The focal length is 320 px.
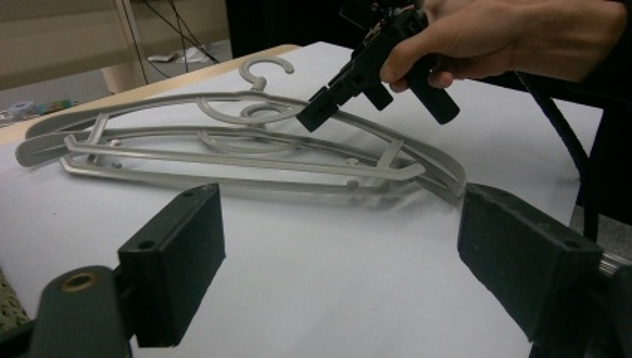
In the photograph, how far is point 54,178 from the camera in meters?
0.307

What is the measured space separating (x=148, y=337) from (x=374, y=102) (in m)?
0.293

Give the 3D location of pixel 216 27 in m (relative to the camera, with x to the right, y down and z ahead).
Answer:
(-0.443, -0.678, 1.440)

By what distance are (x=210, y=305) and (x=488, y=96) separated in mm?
490

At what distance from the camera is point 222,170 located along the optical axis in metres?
0.327

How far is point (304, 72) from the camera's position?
54.5cm

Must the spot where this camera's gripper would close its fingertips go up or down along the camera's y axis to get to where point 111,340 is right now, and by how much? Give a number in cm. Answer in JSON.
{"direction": "down", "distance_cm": 1.7}

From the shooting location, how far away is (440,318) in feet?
0.694

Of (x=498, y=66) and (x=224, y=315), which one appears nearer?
(x=224, y=315)

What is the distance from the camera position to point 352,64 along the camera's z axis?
0.937ft

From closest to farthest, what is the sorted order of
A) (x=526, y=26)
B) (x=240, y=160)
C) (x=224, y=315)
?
1. (x=224, y=315)
2. (x=526, y=26)
3. (x=240, y=160)

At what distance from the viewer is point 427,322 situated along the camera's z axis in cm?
20.9

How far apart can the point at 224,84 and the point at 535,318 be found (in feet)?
1.614

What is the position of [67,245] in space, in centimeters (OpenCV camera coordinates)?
(-19.0, 5.1, 24.5)

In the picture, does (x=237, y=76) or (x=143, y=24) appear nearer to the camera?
(x=237, y=76)

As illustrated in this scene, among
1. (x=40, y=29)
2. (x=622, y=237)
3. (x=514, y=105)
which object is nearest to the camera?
(x=514, y=105)

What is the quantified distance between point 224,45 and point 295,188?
1.494m

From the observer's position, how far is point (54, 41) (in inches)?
41.23

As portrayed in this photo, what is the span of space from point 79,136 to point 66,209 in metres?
0.100

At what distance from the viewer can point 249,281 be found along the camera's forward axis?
227 mm

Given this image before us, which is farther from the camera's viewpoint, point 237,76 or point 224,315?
point 237,76

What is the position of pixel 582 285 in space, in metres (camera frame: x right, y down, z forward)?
(0.055, 0.022, 0.067)

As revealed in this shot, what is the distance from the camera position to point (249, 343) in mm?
193

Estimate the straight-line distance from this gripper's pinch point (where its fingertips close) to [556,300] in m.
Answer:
0.064

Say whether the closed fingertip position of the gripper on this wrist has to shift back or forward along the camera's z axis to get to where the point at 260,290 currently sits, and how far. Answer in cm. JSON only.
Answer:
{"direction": "forward", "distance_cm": 10.9}

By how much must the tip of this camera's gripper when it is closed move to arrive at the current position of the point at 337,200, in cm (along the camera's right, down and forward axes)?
(1.0, 1.2, 18.5)

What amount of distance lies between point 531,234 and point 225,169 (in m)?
0.292
